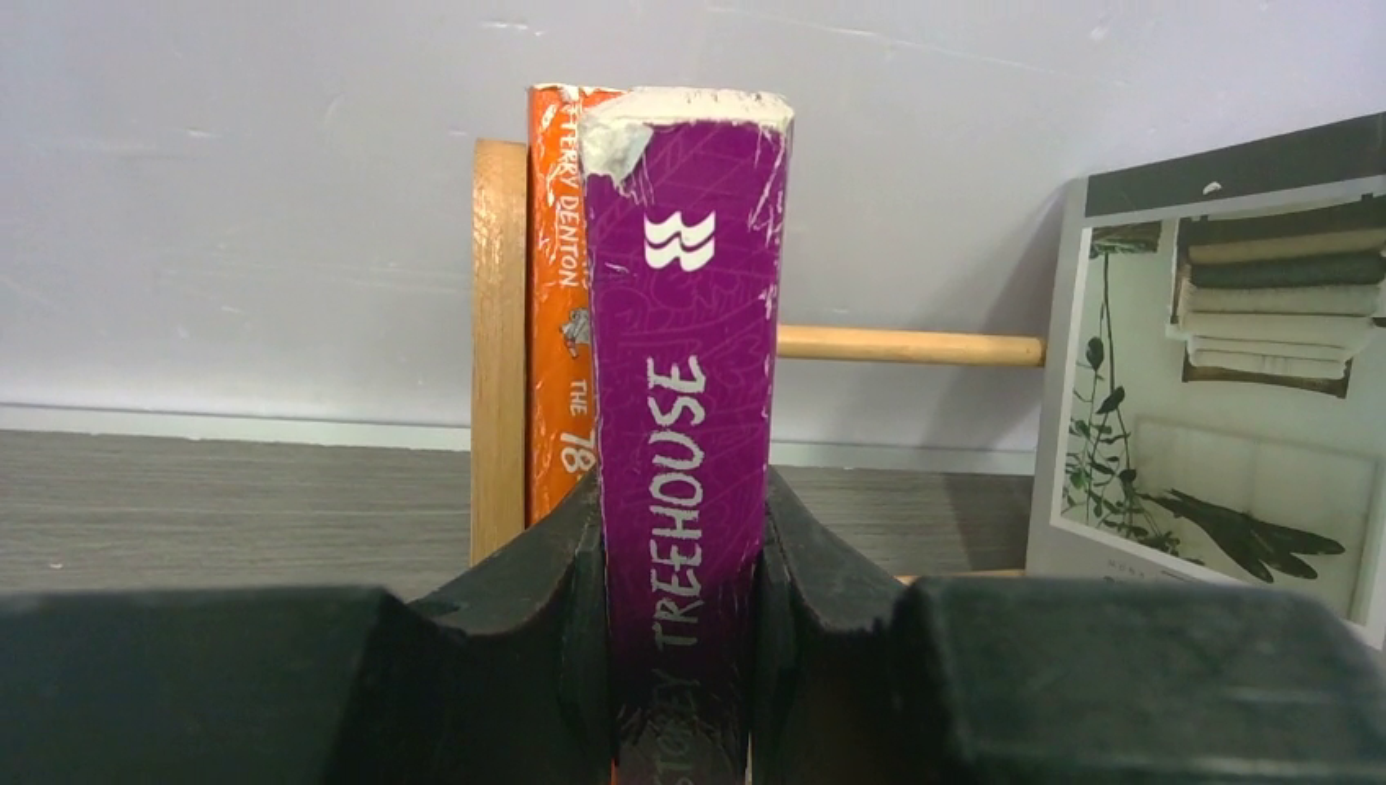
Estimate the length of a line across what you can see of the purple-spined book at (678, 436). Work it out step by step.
Physical size ≈ 2.2 cm
Endpoints: (599, 436), (769, 436)
Apparent size = 769 − 599 = 170 px
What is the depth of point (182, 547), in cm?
31.9
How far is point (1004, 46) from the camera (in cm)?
27.5
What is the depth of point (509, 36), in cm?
25.4
